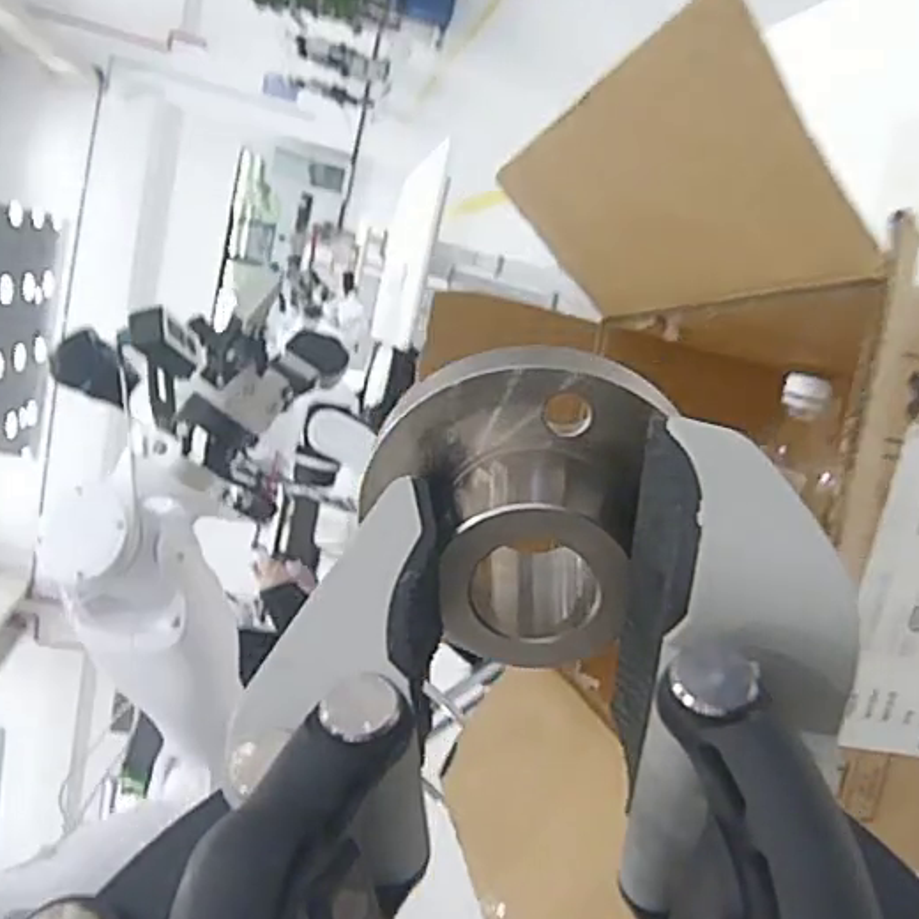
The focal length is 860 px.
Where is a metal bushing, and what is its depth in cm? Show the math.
Position in the image: (525, 449)
Edge pixels: (469, 651), (542, 349)
Size in the image = sqrt((542 - 469)^2 + (651 - 349)^2) = 311 px
Real size: about 4.7 cm
Depth = focal length * real size / size in the image = 860 * 4.7 / 311 = 13.0 cm
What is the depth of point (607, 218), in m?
0.460
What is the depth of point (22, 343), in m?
6.650
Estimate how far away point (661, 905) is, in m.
0.092
